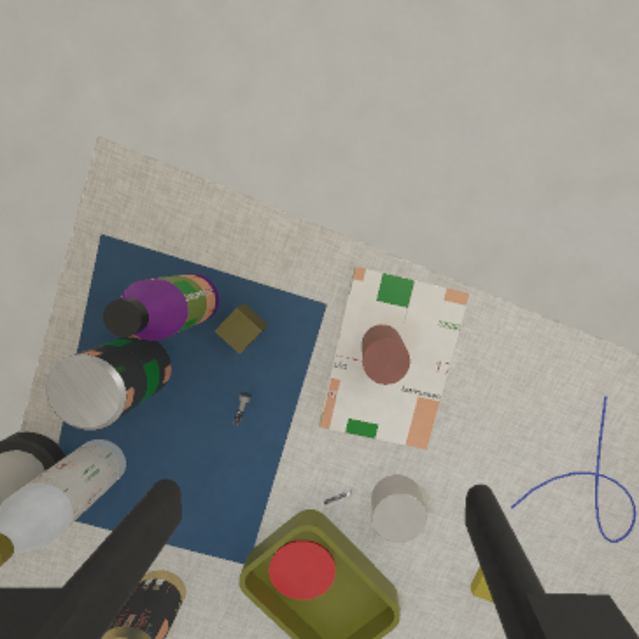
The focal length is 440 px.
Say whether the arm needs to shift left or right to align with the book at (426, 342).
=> Should be right.
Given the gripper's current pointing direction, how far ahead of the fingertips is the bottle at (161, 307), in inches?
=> The bottle at (161, 307) is 9.0 inches ahead.
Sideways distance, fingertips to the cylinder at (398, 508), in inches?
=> 2.1 inches right, roughly.
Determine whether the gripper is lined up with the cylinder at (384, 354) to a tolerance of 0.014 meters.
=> no
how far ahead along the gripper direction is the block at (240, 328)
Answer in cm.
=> Estimated 32.1 centimeters.
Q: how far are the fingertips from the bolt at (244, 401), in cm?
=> 37.4 centimeters.
